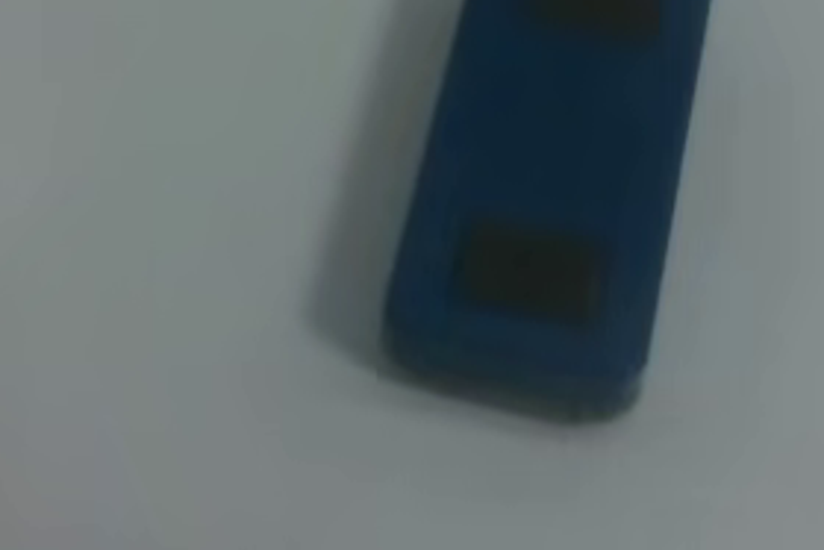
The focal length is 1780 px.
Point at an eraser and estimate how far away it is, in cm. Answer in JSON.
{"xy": [551, 160], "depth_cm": 38.5}
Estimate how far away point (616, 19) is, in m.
0.401
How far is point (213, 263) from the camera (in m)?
0.401
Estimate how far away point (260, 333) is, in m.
0.393
